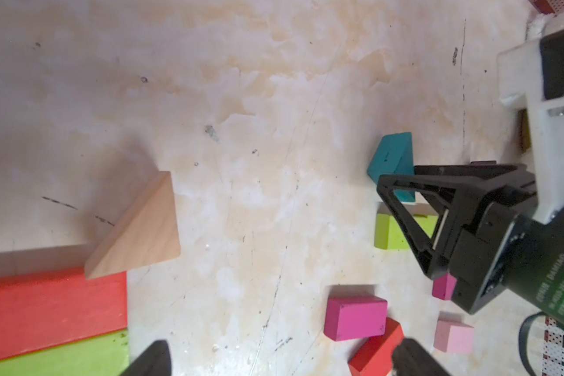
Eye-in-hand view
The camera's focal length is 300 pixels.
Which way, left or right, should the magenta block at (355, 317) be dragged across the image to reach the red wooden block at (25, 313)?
left
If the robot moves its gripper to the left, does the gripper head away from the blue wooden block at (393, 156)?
yes
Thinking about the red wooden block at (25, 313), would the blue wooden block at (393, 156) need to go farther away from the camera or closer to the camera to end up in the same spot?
closer
